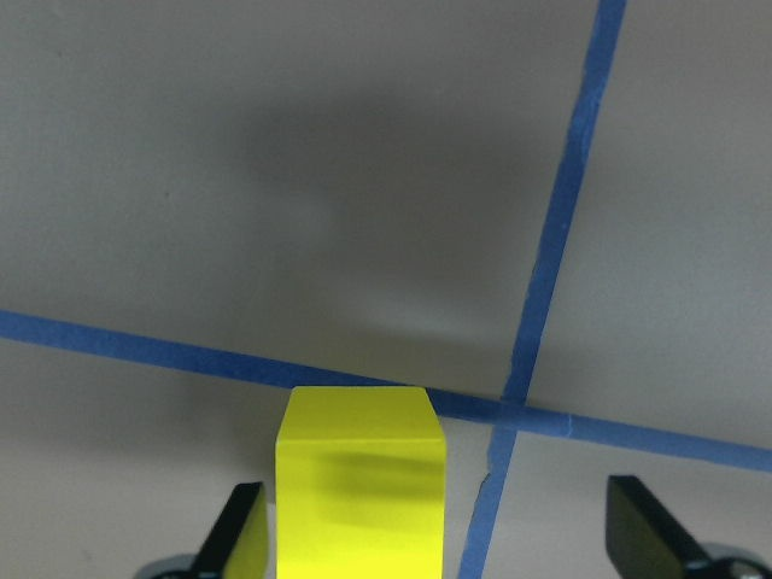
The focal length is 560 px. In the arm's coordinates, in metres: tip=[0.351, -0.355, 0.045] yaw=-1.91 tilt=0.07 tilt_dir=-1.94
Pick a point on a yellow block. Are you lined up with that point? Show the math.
Yellow block: pixel (360, 483)
Spot straight below the gripper: (432, 491)
Offset right in the picture ≈ -0.020 m
Offset up in the picture ≈ 0.003 m
Picture right, in the arm's axes = (cos(yaw), sin(yaw)) = (cos(-1.91), sin(-1.91)) = (-0.333, -0.943)
Picture up, in the arm's axes = (-sin(yaw), cos(yaw)) = (0.943, -0.333)
Move = offset right × picture right + offset up × picture up = -0.020 × (-0.333, -0.943) + 0.003 × (0.943, -0.333) = (0.009, 0.018) m
New position = tip + move = (0.351, -0.355) + (0.009, 0.018) = (0.360, -0.337) m
Length of the move = √(0.009² + 0.018²) = 0.02012 m
Lined up (within 0.02 m)? 0.02012 ≥ 0.02, so no
